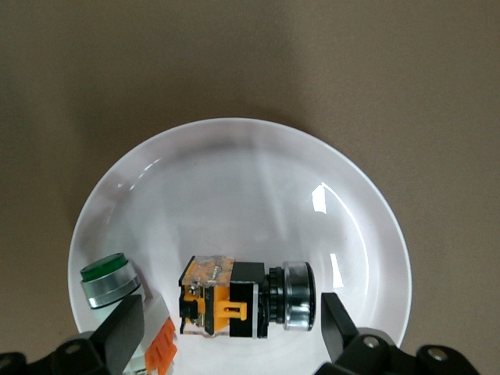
Q: How far apart are the jaw tips and the orange switch @ x=226, y=305?
[a] 8 cm
[b] 4 cm
[c] 15 cm
[d] 2 cm
A: [d]
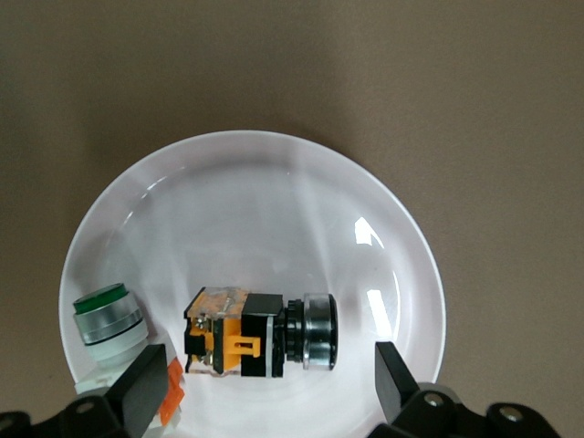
Q: How far apart are the jaw tips and the orange switch @ x=260, y=333?
[a] 2 cm
[b] 3 cm
[c] 6 cm
A: [a]
